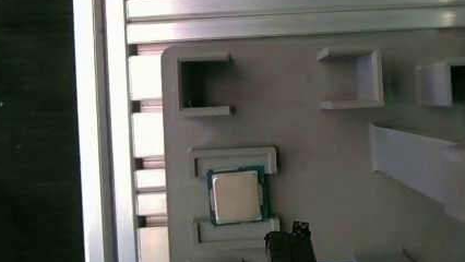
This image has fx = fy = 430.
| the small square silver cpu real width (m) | 0.033 |
